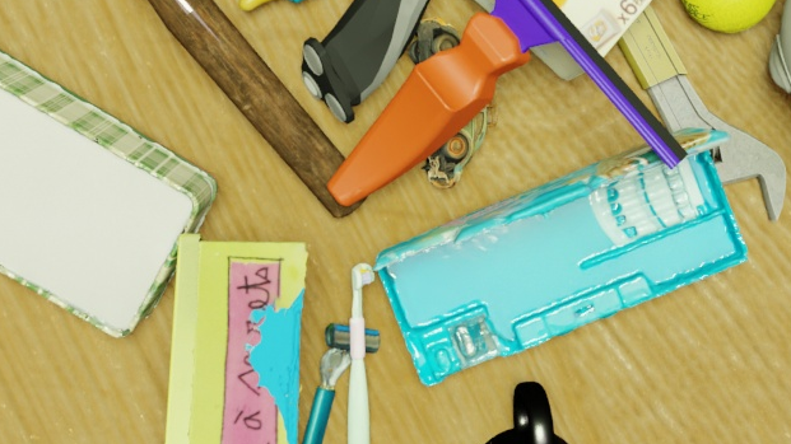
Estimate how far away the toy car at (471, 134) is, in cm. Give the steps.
Opposite edges: (433, 18), (452, 188)
Actual size ≈ 11.2 cm
Apparent size = √((452 - 433)² + (188 - 18)²) = 171 px
Focal length ≈ 1170 px
Distance from the camera = focal length · actual size / apparent size = 1170 · 11.2 / 171 = 76.6 cm
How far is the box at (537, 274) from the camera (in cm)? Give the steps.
Opposite edges: (397, 324), (726, 194)
Actual size ≈ 21.7 cm
Apparent size = √((726 - 397)² + (324 - 194)²) = 354 px
Distance from the camera = focal length · actual size / apparent size = 1170 · 21.7 / 354 = 71.7 cm
